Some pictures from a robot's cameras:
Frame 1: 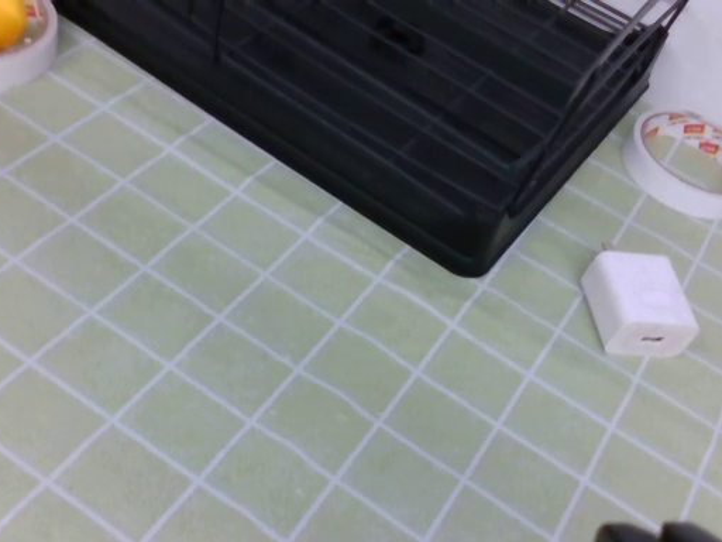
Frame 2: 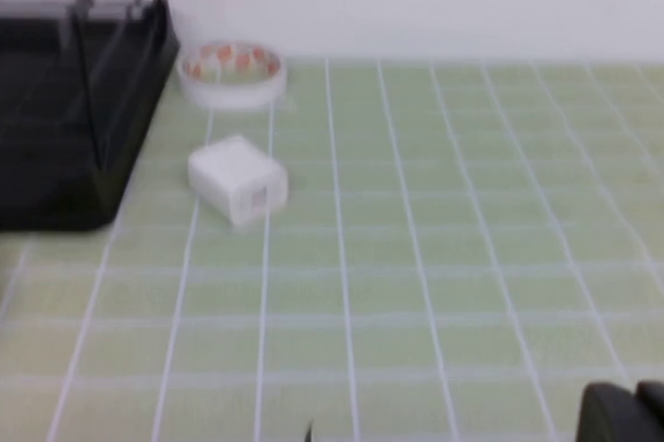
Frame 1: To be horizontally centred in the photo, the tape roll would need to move left.
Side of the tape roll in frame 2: left.
